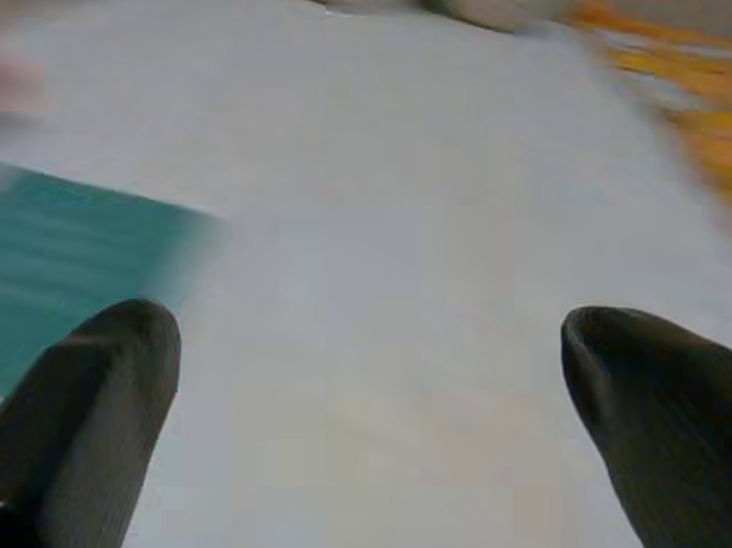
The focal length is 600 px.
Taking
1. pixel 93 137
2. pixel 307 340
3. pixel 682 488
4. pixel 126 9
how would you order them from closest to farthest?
pixel 682 488
pixel 307 340
pixel 93 137
pixel 126 9

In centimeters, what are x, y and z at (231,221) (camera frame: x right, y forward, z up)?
(-9.3, 40.5, 3.6)

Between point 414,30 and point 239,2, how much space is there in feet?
0.89

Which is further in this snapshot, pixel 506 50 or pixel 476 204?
pixel 506 50

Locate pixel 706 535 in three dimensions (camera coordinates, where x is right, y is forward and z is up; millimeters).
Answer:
(39, 71, -30)

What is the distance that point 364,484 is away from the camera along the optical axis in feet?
0.86

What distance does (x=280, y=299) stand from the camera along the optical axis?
0.35 meters

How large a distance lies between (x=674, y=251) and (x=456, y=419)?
0.28m

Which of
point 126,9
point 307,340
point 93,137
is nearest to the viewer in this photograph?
point 307,340

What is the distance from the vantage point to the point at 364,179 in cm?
49.5

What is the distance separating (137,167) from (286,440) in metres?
0.26

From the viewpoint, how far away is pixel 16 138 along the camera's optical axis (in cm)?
42.7

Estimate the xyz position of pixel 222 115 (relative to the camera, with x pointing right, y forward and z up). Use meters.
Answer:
(-0.134, 0.544, 0.148)

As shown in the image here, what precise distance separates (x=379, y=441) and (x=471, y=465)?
4.4 cm

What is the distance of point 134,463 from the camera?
0.267ft

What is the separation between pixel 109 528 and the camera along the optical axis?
7.2 cm

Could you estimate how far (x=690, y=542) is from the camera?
0.07 metres

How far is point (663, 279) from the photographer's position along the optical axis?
17.56 inches

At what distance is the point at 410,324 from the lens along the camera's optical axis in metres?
0.36

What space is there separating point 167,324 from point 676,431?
7.7 centimetres

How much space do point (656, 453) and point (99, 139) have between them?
46.7 centimetres

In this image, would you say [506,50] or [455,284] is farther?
[506,50]

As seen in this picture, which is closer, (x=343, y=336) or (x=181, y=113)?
(x=343, y=336)
